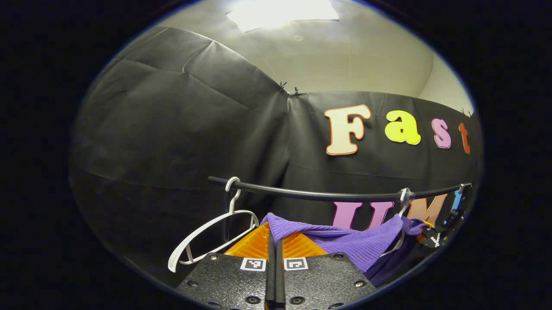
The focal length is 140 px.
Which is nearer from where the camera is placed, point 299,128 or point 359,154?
point 359,154

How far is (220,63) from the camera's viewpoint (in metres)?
0.39

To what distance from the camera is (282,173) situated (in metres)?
0.70

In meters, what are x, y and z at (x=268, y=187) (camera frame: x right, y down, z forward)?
(-0.013, 0.061, 0.241)

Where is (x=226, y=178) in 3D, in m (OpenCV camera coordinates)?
(-0.169, 0.078, 0.441)

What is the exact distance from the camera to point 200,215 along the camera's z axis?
342 mm

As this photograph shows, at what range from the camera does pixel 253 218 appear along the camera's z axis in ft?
1.23

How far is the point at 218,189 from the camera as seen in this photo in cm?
40.9

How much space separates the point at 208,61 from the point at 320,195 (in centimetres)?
59.1

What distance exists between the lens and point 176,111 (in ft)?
0.94

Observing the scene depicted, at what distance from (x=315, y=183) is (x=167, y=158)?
0.62 m

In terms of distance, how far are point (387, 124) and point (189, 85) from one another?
878 millimetres

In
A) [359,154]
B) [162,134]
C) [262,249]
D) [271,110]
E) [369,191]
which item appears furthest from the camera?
[271,110]

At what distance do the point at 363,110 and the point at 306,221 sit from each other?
728 mm

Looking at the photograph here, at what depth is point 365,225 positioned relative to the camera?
0.47 metres

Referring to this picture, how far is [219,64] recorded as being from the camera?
1.281ft

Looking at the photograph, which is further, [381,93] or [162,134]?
[381,93]

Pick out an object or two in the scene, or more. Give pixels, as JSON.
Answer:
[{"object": "purple cloth", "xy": [345, 241]}]
